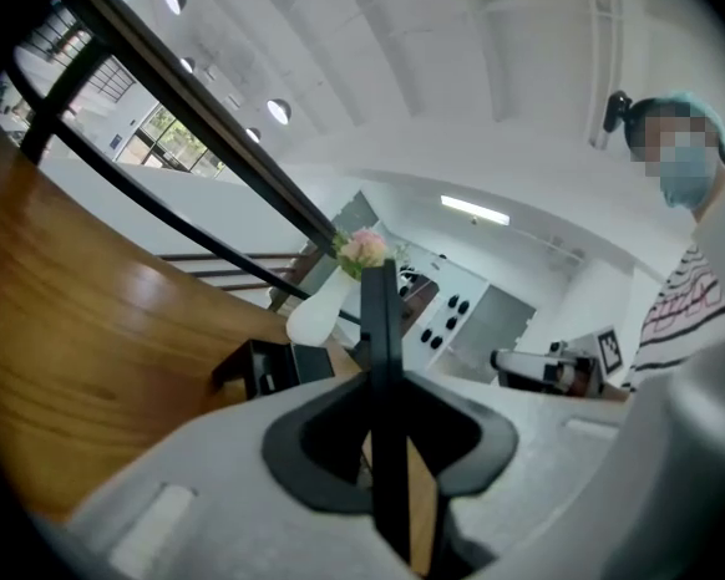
Q: Which one is more in the foreground, the handset at (270, 367) or the surface at (496, 340)?
Options: the handset at (270, 367) | the surface at (496, 340)
A: the handset at (270, 367)
Q: Which one is more in the foreground, the surface at (300, 181) or the surface at (299, 254)?
Options: the surface at (300, 181) | the surface at (299, 254)
A: the surface at (299, 254)
Q: The surface at (451, 352) is how far from the camera?
Options: 4.7 feet | 19.0 feet | 9.4 feet | 2.3 feet
A: 9.4 feet
Q: Based on this photo, what's the distance between the handset at (270, 367) and the surface at (451, 352)?
Options: 10.7 feet | 19.0 feet | 6.0 feet
A: 10.7 feet
Q: Depth to the surface at (356, 111), please.
Options: 62.7 feet | 9.4 feet | 17.7 feet | 33.3 feet
A: 9.4 feet
Q: Check whether the distance from the camera to the surface at (525, 253) exceeds 20 feet.
Options: No | Yes
A: No
